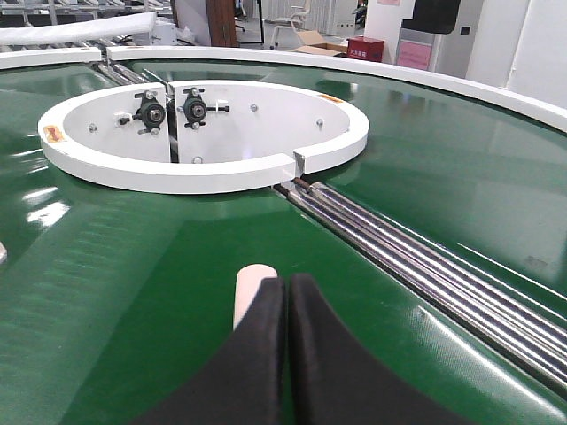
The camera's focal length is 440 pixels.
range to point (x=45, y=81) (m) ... 1.202
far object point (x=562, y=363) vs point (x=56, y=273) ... point (x=56, y=273)
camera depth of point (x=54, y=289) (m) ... 0.458
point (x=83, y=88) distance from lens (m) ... 1.171
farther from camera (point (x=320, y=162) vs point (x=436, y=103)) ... point (x=436, y=103)
